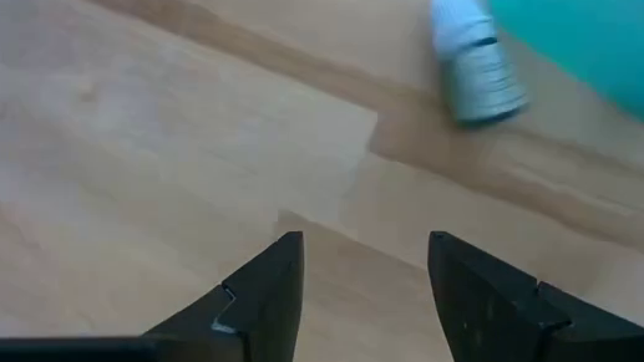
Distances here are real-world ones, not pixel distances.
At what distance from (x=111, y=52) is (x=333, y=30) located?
0.09 meters

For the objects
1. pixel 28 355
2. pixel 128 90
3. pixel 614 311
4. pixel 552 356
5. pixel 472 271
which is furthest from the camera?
pixel 128 90

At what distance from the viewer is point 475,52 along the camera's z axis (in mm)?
127

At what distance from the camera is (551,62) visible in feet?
0.41

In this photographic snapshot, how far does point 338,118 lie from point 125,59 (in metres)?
0.09

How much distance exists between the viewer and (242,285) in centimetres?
7.4

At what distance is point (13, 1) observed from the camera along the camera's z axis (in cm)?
16.6

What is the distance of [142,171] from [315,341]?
9.2 cm

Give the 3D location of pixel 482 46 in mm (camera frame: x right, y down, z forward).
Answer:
(51, -43, 127)

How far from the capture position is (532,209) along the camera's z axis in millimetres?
129

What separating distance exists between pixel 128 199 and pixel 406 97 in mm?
113

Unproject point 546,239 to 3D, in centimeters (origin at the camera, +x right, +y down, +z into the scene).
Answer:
(7.3, 1.9, 12.9)

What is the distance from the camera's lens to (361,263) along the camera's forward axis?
14.3 centimetres

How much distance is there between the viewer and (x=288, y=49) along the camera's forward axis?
5.63 inches

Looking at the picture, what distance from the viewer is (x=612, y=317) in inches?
2.47

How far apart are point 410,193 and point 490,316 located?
2.53 inches

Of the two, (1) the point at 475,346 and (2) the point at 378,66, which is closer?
(1) the point at 475,346

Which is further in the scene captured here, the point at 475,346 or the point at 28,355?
the point at 475,346

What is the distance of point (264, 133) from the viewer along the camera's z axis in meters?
0.15

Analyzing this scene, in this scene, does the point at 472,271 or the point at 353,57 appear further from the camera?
the point at 353,57

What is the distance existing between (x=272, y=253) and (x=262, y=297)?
0.073 feet

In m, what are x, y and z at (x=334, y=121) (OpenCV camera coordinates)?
(0.004, -0.021, 0.141)

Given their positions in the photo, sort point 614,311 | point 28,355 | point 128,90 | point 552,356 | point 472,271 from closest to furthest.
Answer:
point 28,355, point 552,356, point 472,271, point 614,311, point 128,90
